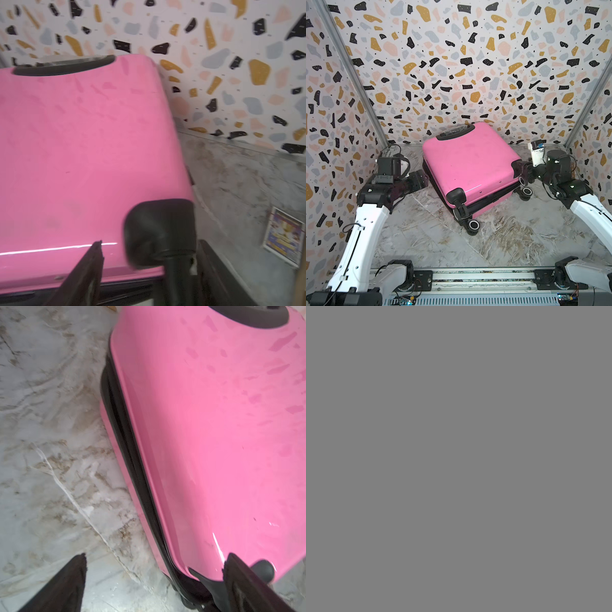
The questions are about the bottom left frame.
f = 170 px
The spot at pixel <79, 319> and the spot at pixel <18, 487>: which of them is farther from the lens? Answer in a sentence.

In this photo, of the spot at pixel <79, 319> and the spot at pixel <18, 487>, the more distant one is the spot at pixel <79, 319>.

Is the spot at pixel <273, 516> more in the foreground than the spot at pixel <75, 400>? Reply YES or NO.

YES

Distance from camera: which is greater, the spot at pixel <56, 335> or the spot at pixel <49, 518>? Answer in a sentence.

Given the spot at pixel <56, 335> and the spot at pixel <49, 518>, the farther one from the lens is the spot at pixel <56, 335>.

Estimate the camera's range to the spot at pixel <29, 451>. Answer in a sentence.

The spot at pixel <29, 451> appears at a camera distance of 296 millimeters.

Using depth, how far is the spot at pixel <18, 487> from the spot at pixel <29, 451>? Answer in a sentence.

The actual distance between the spot at pixel <18, 487> and the spot at pixel <29, 451> is close to 57 millimeters.

